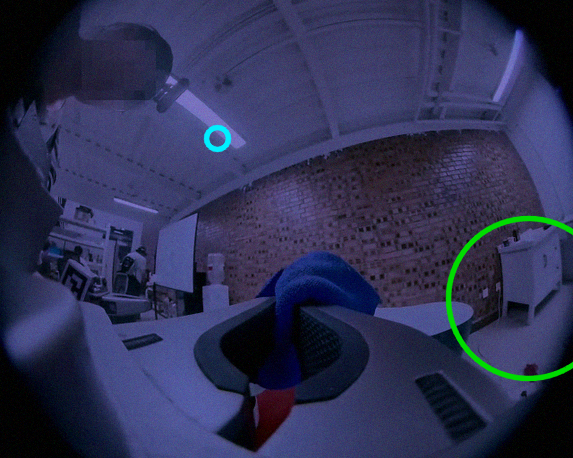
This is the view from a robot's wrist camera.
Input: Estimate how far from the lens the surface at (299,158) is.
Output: 7.0 ft.
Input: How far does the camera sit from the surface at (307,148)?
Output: 6.9 ft.
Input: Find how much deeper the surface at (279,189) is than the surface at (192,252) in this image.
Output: 2.2 ft.
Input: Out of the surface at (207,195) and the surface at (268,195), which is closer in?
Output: The surface at (268,195).
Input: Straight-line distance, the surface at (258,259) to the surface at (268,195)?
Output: 3.4 ft.
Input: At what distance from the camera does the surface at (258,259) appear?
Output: 6.6 ft.
